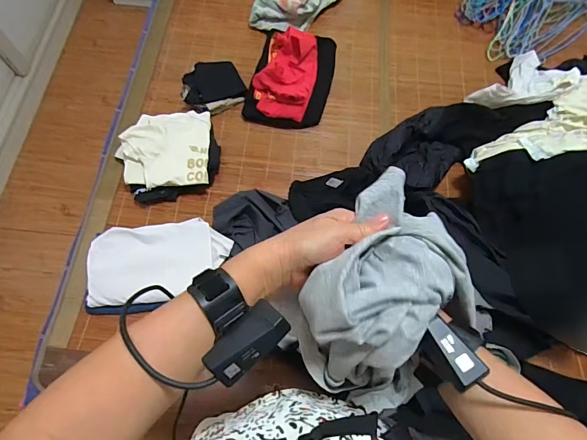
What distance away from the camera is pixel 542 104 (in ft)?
3.235

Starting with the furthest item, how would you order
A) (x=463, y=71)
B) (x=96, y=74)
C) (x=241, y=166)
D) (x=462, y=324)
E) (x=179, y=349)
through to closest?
(x=96, y=74) → (x=463, y=71) → (x=241, y=166) → (x=462, y=324) → (x=179, y=349)

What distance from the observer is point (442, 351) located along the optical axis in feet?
1.103

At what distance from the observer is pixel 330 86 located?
3.680 feet

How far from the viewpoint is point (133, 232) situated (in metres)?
0.859

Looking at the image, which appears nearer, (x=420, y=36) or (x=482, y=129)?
(x=482, y=129)

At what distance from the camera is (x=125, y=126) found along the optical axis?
1.024 m

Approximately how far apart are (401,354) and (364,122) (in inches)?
33.80

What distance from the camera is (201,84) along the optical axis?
1031 millimetres

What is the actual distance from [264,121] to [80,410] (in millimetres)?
890

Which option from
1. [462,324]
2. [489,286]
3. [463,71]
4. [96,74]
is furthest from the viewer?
[96,74]

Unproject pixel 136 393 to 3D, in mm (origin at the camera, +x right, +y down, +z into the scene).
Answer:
(-120, 132, 287)

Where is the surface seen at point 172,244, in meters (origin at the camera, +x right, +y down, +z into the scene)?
(-0.277, 0.057, 0.861)

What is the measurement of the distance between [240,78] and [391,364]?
3.141 ft

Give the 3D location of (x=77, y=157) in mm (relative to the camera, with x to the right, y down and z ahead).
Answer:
(-882, -255, 1535)

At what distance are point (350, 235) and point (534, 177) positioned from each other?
2.273 ft

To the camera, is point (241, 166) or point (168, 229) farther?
point (241, 166)

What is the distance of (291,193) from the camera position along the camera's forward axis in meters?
0.963

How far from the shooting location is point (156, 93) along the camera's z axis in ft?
3.581

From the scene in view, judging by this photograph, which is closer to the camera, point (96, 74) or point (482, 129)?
point (482, 129)

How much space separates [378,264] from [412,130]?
0.764m

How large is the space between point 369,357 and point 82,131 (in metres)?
1.676

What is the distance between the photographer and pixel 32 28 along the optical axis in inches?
59.99
